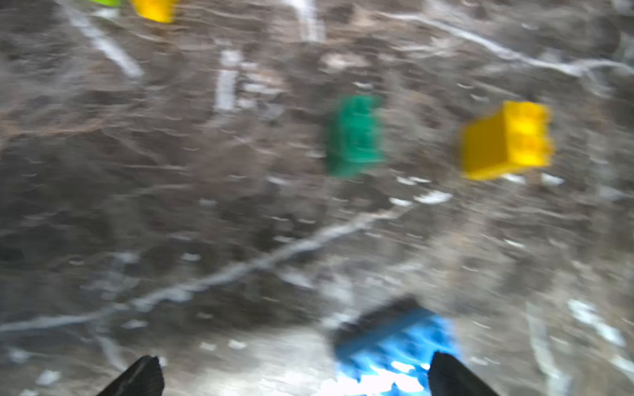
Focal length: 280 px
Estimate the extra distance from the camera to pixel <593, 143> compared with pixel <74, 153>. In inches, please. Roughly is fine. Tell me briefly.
Pixel <593, 143> is 3 inches farther back.

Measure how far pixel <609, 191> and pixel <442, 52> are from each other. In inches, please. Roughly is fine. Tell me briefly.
Roughly 6 inches.

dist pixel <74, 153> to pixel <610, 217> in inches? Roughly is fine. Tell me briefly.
Best guess: 14 inches.

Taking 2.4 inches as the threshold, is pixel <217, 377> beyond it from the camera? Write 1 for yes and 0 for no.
1

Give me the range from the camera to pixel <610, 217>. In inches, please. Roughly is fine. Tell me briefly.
Estimated at 8 inches.

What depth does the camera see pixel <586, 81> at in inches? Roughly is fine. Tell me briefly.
9 inches, roughly.

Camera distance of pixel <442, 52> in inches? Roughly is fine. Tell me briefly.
Looks like 8 inches.

